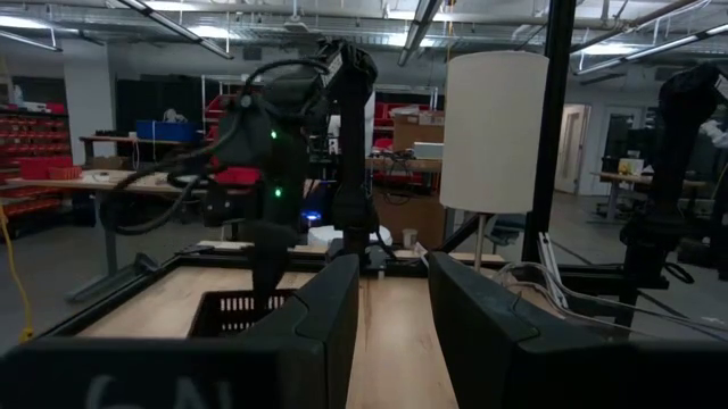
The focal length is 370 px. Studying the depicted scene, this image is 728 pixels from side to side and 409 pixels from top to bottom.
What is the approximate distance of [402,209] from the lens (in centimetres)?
235.2

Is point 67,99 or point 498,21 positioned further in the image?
point 67,99

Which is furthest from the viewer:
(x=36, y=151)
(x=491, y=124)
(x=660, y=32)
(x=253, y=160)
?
(x=660, y=32)

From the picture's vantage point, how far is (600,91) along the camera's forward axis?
16.363 feet

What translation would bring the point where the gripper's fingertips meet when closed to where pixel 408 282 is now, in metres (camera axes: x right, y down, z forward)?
(0.071, 0.124, 0.601)

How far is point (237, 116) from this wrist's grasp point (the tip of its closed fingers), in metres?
0.327

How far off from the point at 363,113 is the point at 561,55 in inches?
14.48

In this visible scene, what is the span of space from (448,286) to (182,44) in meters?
5.888

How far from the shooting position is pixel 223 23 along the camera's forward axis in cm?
467.3

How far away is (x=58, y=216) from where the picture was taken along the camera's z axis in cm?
366.7

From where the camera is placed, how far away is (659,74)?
4898 mm

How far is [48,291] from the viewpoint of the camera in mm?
2371

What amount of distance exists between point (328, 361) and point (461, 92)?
573 millimetres

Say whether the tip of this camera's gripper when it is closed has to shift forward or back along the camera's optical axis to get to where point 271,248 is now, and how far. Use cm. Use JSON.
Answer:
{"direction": "forward", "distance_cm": 29.7}

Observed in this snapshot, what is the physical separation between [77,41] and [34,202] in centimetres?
256.5

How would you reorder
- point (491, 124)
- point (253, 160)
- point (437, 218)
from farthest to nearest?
point (437, 218)
point (491, 124)
point (253, 160)

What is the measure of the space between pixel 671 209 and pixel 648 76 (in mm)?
5668

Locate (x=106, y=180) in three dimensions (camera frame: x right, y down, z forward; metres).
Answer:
(-1.635, -0.176, 2.287)

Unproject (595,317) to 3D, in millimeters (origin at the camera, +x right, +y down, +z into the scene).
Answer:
(375, 180, 598)

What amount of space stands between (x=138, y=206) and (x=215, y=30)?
253.4 centimetres

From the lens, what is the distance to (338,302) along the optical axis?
0.239 ft

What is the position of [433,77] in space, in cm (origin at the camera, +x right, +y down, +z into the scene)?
(89.0, -173.5, 489.1)

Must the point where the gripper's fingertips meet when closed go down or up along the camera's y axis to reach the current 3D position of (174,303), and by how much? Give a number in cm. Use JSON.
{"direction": "down", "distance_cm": 13.0}

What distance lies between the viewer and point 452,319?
0.285 feet

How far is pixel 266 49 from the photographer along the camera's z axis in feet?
16.201

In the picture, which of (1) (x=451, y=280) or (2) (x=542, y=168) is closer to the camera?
(1) (x=451, y=280)

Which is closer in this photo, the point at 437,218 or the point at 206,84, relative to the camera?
the point at 437,218
